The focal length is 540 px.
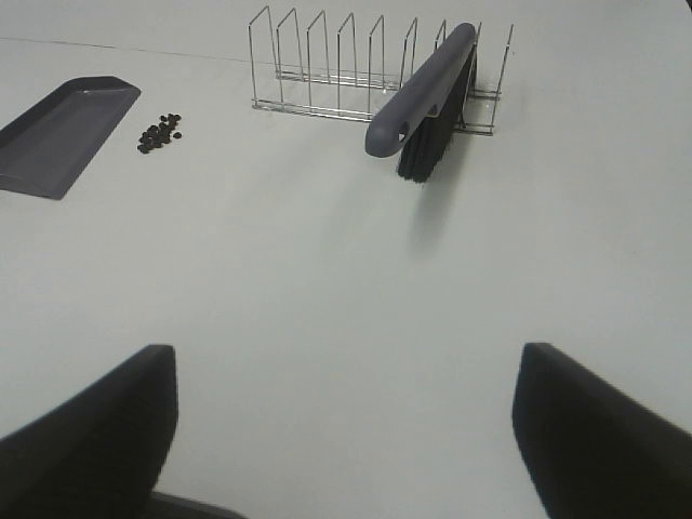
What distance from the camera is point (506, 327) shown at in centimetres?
44.3

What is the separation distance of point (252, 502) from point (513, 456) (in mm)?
176

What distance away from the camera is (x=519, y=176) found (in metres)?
0.576

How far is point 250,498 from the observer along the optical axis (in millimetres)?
354

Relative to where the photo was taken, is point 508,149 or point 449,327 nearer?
point 449,327

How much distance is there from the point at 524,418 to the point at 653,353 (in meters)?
0.371

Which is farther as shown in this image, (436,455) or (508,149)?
(508,149)

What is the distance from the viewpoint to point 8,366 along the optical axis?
1.397ft

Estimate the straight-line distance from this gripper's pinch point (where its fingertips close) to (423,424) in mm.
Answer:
290

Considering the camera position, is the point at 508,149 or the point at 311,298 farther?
the point at 508,149

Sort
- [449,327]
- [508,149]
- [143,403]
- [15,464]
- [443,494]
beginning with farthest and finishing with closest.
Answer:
[508,149], [449,327], [443,494], [143,403], [15,464]

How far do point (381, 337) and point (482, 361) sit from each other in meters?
0.081

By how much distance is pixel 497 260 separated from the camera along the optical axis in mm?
494

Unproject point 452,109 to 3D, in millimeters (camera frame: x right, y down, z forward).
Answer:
(116, -143, 593)

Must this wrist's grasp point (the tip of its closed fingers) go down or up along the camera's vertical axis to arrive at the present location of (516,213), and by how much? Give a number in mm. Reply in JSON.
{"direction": "up", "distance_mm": 58}

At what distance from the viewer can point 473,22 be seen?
0.833 m

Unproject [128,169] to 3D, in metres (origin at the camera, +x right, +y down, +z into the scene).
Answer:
(-0.239, -0.078, 0.596)

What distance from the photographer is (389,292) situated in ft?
1.541

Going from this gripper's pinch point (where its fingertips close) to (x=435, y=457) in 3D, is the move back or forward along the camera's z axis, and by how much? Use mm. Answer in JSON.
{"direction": "forward", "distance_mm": 250}

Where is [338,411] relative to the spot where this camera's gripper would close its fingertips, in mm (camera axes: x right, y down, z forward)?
(-6, 93, 274)

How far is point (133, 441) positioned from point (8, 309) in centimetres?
44.4

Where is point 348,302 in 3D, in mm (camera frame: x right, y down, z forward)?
(2, 53, 463)

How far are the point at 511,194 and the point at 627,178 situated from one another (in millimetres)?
125

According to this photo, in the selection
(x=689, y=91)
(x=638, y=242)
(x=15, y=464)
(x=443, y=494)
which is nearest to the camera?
(x=15, y=464)

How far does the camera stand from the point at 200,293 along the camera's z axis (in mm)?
472

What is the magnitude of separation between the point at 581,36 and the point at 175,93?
57.9 centimetres

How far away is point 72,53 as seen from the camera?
0.783m
